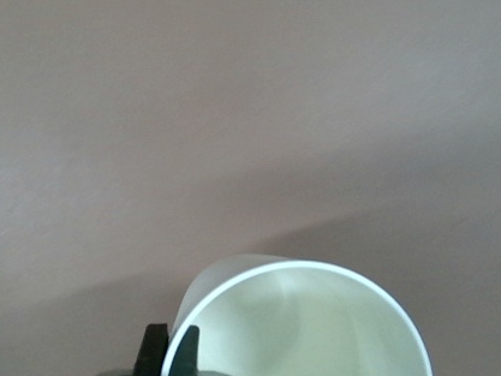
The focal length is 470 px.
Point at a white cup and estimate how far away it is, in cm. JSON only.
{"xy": [309, 328], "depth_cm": 20.1}
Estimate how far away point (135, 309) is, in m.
0.288
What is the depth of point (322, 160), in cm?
29.3
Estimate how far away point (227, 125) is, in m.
0.290
